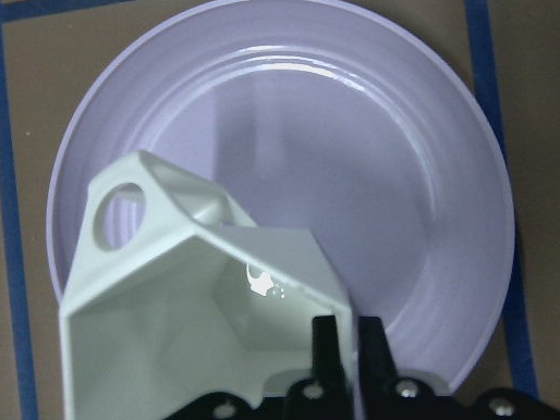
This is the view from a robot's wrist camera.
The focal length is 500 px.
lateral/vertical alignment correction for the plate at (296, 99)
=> Approximately 2.0 centimetres to the left and 7.8 centimetres up.
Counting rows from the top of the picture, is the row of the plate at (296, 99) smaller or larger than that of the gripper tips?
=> The row number is smaller for the plate at (296, 99).
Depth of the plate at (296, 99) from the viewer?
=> Around 22.8 centimetres.
